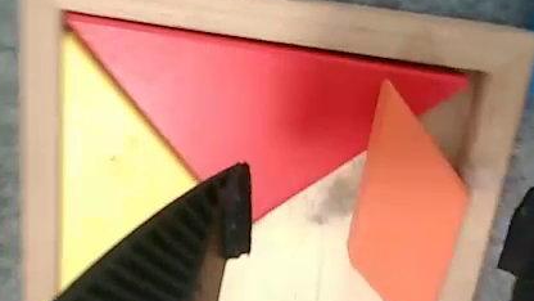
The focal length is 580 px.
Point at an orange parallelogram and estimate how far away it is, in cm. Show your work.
Location: (404, 209)
Opposite edges: (355, 199), (461, 222)
Size in the image = √((461 - 355)² + (222 - 199)²) = 108 px
Real size ≈ 2.7 cm
Distance = focal length × real size / size in the image = 580 × 2.7 / 108 = 14.5 cm
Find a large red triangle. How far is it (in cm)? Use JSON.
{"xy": [248, 95], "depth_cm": 14.0}
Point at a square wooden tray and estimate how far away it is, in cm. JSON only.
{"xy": [262, 10], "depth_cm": 13.6}
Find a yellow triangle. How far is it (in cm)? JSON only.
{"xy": [108, 165], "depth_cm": 14.9}
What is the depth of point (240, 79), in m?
0.139
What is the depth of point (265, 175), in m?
0.145
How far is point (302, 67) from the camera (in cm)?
13.7
